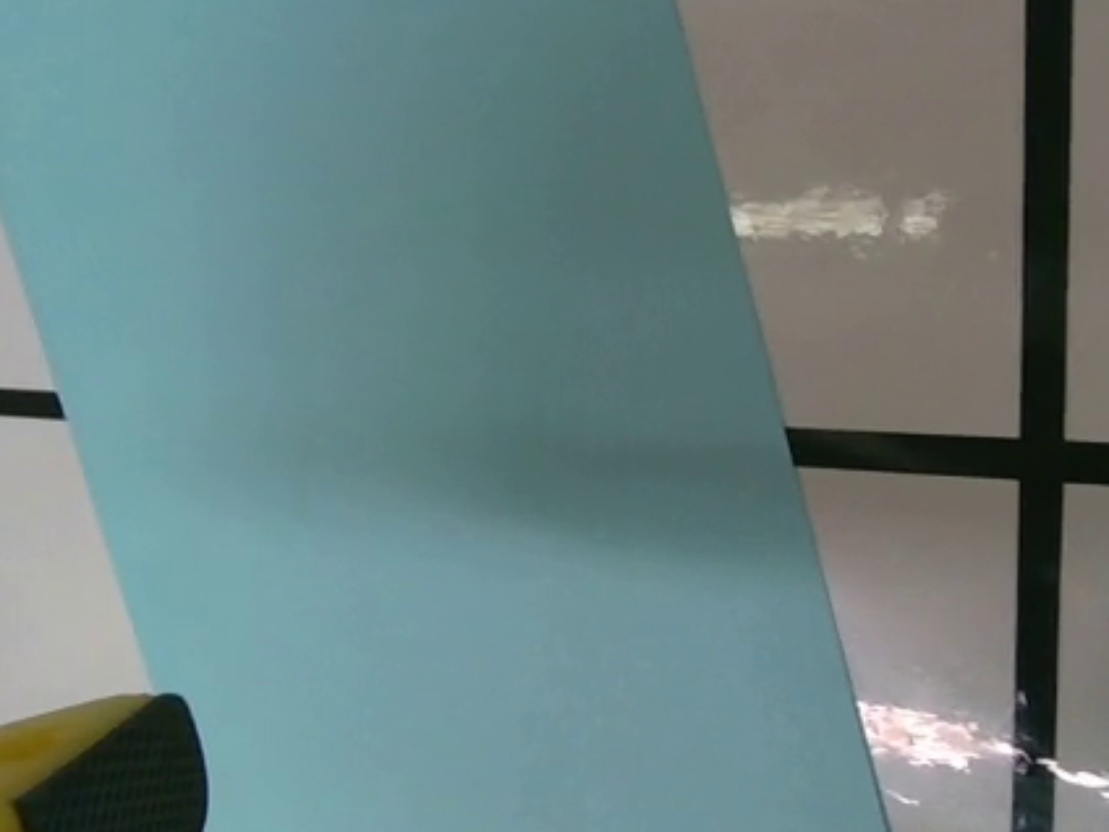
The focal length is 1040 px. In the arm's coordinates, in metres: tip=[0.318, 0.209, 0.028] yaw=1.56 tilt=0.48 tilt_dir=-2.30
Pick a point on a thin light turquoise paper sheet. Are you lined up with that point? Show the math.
Thin light turquoise paper sheet: at (307, 11)
Going straight down, the gripper lands at: (750, 662)
Error right in the image ≈ -0.049 m
Error up in the image ≈ 0.070 m
Image right, in the arm's axes = (cos(yaw), sin(yaw)) = (cos(1.56), sin(1.56)) = (0.011, 1.000)
Image up, in the arm's axes = (-sin(yaw), cos(yaw)) = (-1.000, 0.011)
Move = error right * image right + error up * image up = -0.049 * (0.011, 1.000) + 0.070 * (-1.000, 0.011) = (-0.071, -0.048) m
New position = tip + move = (0.318, 0.209) + (-0.071, -0.048) = (0.247, 0.161) m
Distance to move = sqrt((-0.071)^2 + (-0.048)^2) = 0.086 m
Lined up (within 0.02 m)? 0.086 >= 0.02, so no
